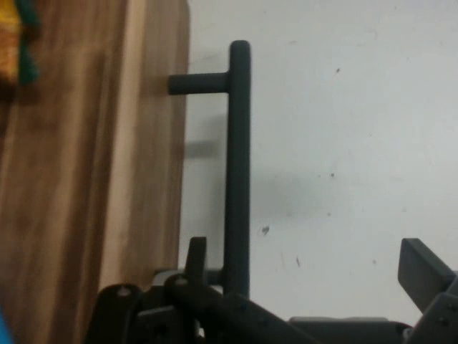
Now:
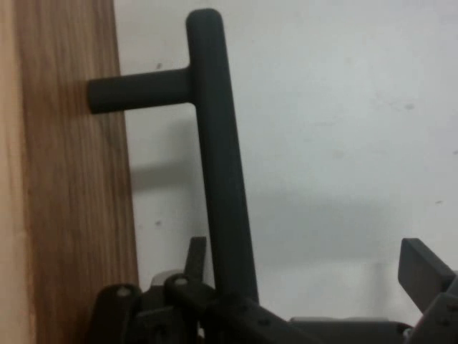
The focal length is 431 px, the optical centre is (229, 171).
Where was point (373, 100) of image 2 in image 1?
out of view
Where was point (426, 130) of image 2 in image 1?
out of view
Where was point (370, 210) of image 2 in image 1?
out of view
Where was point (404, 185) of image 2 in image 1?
out of view
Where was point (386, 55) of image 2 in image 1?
out of view
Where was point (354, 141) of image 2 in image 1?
out of view
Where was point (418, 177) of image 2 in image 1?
out of view
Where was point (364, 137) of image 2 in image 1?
out of view
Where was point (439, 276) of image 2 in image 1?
on the gripper
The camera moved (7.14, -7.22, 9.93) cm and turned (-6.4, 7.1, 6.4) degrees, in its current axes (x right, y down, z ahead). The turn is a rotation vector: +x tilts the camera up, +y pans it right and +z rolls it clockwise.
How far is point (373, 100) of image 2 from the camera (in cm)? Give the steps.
Same point in image 1: out of view, so can't triangulate
Depth: about 23.9 cm
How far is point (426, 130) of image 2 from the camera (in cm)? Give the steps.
Same point in image 1: out of view, so can't triangulate
Depth: about 23.4 cm
